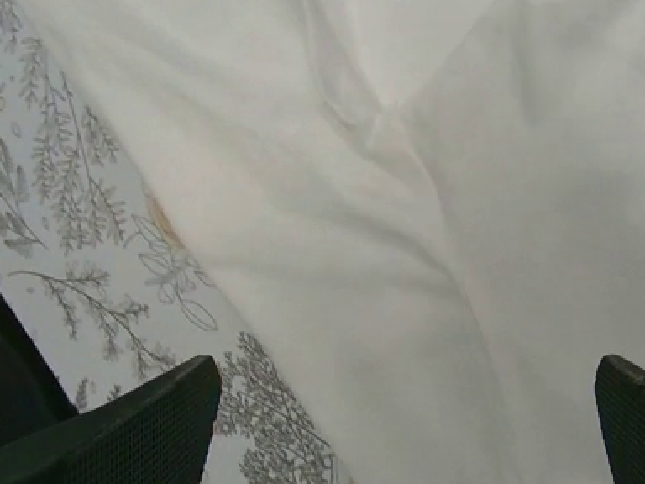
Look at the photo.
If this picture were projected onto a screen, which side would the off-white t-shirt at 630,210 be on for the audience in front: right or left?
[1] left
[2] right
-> 2
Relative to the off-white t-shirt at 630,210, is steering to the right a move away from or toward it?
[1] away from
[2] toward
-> 2
